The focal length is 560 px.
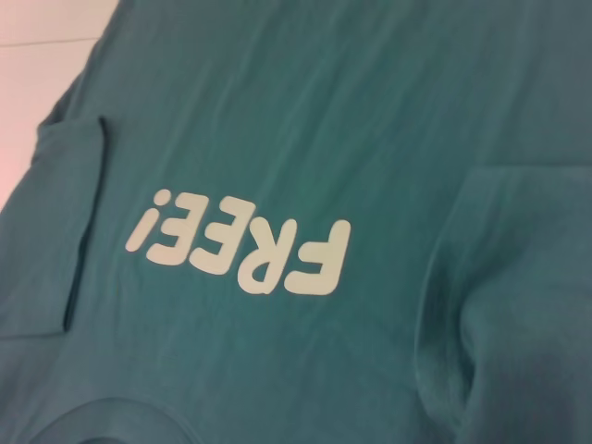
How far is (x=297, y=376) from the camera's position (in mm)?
298

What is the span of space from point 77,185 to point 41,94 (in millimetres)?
157

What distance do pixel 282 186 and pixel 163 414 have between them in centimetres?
15.5

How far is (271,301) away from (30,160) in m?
0.315

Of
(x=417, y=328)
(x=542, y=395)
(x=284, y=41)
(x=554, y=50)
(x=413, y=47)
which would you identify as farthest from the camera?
(x=284, y=41)

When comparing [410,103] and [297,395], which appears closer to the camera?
[297,395]

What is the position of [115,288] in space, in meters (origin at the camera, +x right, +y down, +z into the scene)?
(-0.129, 0.044, 0.390)

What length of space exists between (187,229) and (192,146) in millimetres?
72

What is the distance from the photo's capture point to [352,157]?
34.6cm

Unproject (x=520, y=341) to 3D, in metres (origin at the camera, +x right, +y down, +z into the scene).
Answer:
(0.098, 0.053, 0.253)

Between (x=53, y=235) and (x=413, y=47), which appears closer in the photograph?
(x=413, y=47)

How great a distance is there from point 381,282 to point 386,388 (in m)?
0.055

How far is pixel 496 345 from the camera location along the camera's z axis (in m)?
0.256

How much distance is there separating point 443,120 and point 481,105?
0.022 metres

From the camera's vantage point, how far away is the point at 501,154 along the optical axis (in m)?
0.301

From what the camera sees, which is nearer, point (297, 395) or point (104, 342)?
point (297, 395)

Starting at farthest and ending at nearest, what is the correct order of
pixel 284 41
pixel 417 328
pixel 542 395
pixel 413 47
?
pixel 284 41, pixel 413 47, pixel 417 328, pixel 542 395

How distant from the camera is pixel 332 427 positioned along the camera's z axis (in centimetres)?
27.7

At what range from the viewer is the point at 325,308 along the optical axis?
308 millimetres

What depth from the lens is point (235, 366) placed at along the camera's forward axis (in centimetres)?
31.8

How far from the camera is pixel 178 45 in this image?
0.487 m

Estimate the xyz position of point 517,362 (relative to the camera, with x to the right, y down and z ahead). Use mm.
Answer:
(95, 61, 249)

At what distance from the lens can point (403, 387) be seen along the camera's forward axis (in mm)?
270
